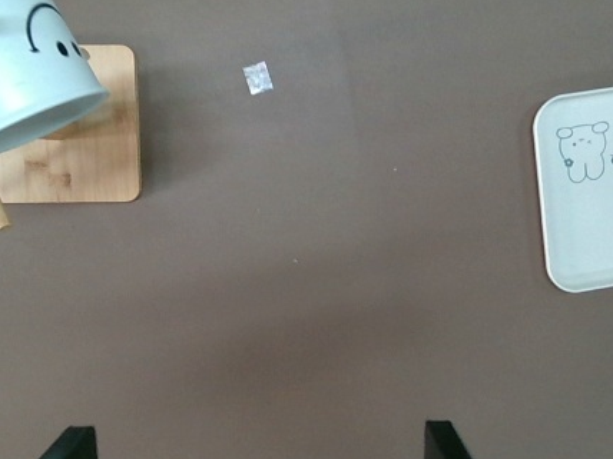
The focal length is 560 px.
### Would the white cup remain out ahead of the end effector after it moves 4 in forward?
yes

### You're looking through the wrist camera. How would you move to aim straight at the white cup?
5.8 in left, 5.5 in up

